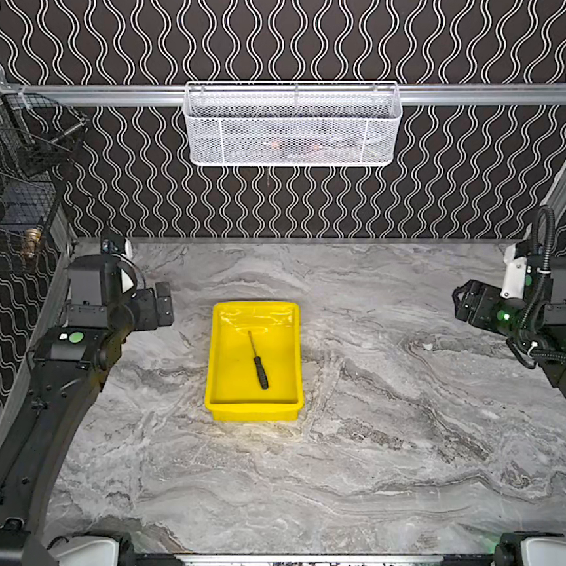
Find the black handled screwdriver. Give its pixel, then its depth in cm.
(263, 382), 96.5 cm
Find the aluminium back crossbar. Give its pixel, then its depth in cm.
(50, 95), 93.8 cm
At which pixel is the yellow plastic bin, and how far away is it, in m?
(234, 392), 0.959 m
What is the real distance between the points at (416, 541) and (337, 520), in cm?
13.4
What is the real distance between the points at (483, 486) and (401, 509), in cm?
15.5
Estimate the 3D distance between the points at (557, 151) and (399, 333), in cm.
52.3
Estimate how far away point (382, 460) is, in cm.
88.8
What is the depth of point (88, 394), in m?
0.535
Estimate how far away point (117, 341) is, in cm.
59.8
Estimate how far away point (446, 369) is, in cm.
100.9
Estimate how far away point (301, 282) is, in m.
1.149
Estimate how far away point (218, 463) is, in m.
0.886
